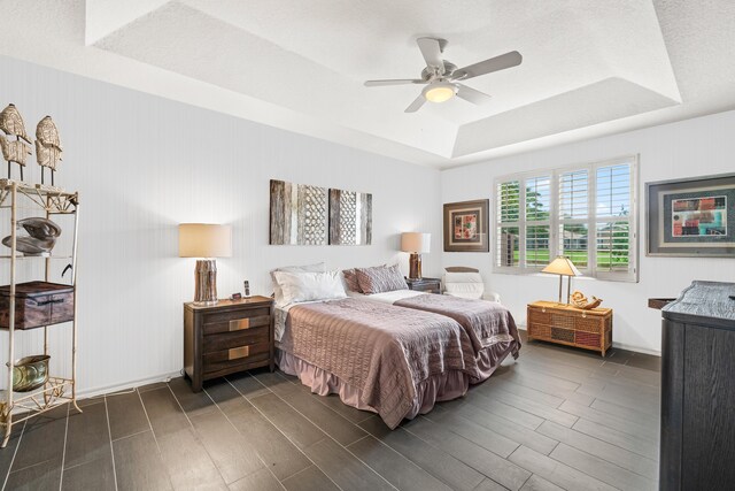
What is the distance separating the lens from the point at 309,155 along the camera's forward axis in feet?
13.7

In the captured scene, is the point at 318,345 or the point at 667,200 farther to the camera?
the point at 667,200

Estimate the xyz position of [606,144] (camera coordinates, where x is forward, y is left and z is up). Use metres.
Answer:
(4.18, -3.04, 1.28)

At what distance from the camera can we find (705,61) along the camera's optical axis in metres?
2.59

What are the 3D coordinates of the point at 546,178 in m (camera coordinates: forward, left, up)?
(4.73, -2.57, 0.96)

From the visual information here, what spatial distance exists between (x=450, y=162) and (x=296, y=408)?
4355 millimetres

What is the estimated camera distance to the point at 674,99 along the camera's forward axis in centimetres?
315

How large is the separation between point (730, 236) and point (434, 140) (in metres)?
3.38

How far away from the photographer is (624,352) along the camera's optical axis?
389cm

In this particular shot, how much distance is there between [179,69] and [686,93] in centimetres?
449

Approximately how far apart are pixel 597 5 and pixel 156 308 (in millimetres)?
4252

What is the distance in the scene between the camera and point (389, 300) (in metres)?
3.78

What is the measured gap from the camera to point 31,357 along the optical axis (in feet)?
8.04

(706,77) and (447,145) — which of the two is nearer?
(706,77)

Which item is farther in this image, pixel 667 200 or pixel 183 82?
pixel 667 200

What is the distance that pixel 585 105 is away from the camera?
3611 millimetres

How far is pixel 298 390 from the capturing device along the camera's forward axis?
2.91 metres

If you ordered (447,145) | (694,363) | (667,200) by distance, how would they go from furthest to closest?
(447,145) → (667,200) → (694,363)

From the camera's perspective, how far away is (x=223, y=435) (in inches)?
87.0

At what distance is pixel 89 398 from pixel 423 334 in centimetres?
278

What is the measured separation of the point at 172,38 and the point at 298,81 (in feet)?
3.44

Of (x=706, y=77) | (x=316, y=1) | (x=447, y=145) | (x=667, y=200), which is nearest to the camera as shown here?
(x=316, y=1)

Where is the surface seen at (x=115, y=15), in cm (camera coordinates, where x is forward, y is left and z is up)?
(219, 168, 153)
